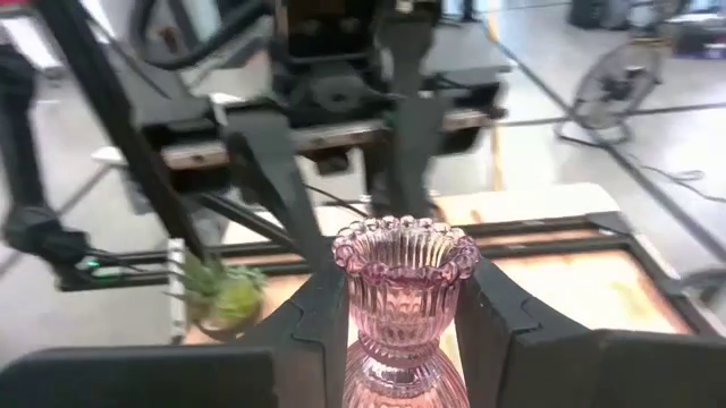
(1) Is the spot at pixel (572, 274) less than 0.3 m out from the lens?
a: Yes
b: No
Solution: b
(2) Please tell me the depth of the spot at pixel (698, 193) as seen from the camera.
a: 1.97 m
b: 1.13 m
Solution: a
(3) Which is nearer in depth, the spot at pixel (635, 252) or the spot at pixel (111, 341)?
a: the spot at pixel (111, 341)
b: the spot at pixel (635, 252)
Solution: b
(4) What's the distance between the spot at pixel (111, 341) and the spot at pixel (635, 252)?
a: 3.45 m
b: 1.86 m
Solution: b
